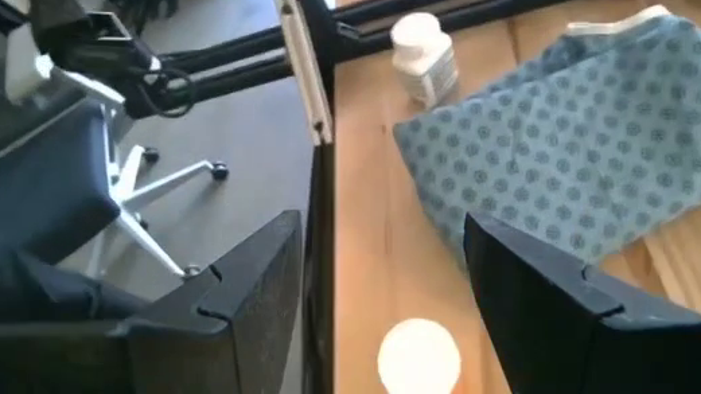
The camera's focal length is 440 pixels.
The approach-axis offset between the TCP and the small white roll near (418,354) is 9.5 cm.
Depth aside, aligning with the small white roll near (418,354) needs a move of 2.9 cm right and 13.8 cm down.
